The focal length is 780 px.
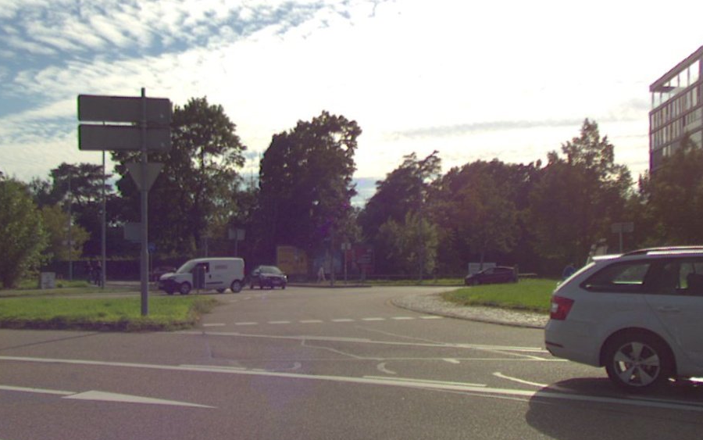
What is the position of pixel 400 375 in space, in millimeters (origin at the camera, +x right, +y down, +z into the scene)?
(597, 1879, 9720)

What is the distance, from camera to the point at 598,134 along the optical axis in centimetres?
6670

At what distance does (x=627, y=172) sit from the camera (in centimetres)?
6785

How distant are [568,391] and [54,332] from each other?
450 inches

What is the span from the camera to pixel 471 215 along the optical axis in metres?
64.9

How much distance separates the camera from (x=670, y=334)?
805 cm

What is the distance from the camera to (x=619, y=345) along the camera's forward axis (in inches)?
326

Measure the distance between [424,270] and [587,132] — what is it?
20841 millimetres

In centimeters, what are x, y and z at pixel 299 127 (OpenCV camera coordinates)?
(-535, -894, 7856)

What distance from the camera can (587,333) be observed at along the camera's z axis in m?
8.49

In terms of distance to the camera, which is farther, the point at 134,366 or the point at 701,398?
the point at 134,366

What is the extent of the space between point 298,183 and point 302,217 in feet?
10.9

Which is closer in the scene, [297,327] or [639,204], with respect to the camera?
[297,327]

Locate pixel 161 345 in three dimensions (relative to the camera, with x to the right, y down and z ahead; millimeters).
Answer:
(-3344, 2129, 13342)

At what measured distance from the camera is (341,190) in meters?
75.8

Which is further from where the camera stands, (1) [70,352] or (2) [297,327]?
(2) [297,327]

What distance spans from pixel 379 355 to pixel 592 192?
5659 centimetres

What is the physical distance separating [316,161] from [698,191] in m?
32.1

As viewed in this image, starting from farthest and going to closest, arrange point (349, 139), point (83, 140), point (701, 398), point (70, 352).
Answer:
1. point (349, 139)
2. point (83, 140)
3. point (70, 352)
4. point (701, 398)

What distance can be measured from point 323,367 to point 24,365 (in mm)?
4491

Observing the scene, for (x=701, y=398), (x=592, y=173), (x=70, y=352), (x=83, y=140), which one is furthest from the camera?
(x=592, y=173)

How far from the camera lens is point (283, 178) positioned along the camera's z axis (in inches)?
2973

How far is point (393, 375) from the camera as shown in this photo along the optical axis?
993 centimetres
